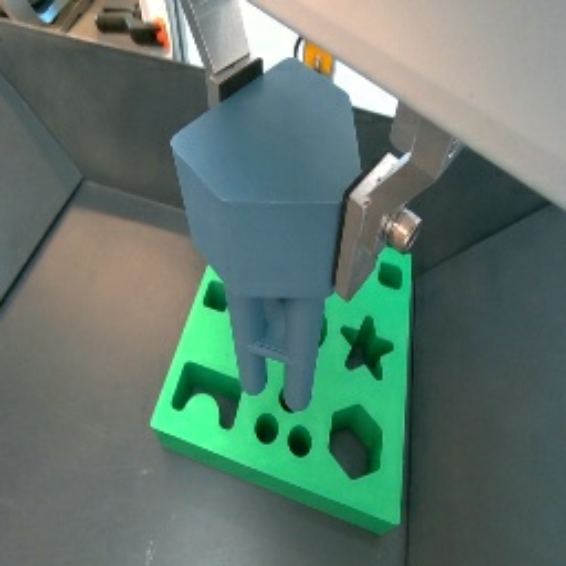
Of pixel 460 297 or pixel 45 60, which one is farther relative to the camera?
pixel 45 60

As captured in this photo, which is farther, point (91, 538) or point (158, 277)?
point (158, 277)

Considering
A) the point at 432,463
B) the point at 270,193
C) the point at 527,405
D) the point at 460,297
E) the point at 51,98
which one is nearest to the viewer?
the point at 270,193

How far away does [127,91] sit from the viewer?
17.14 inches

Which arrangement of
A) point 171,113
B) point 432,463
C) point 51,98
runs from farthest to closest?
point 51,98 > point 171,113 > point 432,463

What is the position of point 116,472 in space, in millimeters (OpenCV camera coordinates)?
(-162, 143, 345)

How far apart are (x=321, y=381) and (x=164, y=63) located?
1.081ft

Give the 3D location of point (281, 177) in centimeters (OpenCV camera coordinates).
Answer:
(0.2, -3.0, 13.0)

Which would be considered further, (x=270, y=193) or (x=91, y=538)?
(x=91, y=538)

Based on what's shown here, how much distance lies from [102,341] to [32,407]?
8.5cm

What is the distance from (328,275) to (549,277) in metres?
0.31

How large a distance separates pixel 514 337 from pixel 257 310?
284mm

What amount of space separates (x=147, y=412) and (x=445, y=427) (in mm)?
312

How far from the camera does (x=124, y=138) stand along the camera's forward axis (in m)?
0.47

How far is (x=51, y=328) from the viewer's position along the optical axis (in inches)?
16.11

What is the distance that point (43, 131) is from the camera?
485 mm

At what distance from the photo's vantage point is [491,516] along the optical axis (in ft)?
0.93

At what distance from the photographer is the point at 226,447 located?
0.31 meters

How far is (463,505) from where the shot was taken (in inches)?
11.91

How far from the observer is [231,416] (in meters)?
0.37

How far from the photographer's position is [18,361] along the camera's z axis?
390mm

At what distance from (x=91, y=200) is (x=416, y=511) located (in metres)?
0.51

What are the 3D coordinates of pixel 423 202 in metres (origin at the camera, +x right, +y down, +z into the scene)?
(0.176, -0.072, 0.412)
